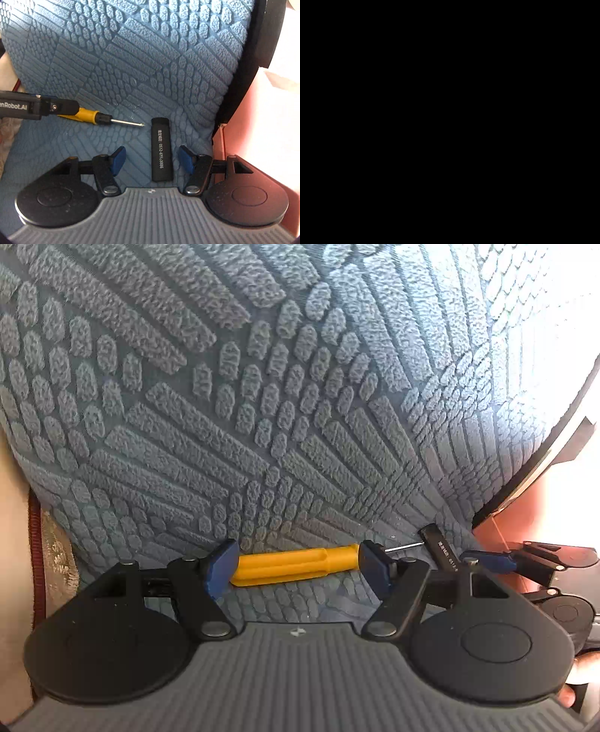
1. distance camera the point at (397, 440)
Answer in cm.
14.2 centimetres
2. the depth at the point at (359, 594)? Answer in cm.
18.2 centimetres
3. Say whether the yellow screwdriver at (295, 563) is located less than 39 centimetres from the camera that shot this. (yes/no)
yes
